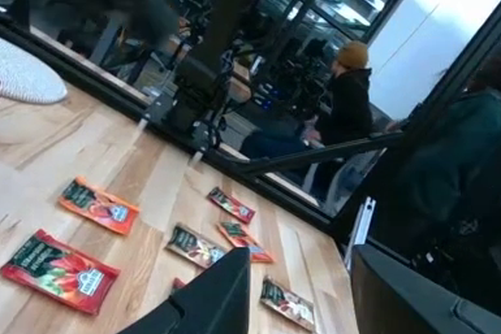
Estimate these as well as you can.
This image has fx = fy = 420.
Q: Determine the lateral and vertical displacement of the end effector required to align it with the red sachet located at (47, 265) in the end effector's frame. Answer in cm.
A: left: 18.0, down: 10.8
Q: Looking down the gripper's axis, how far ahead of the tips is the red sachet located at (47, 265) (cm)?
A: 19.0
